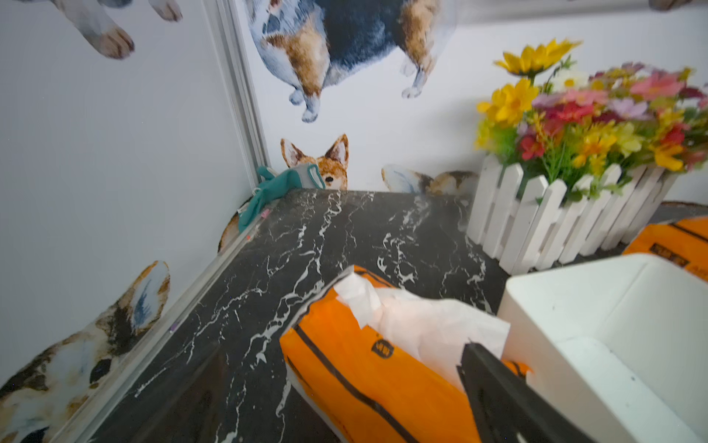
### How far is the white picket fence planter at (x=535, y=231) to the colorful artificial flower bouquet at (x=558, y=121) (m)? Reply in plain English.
0.103 meters

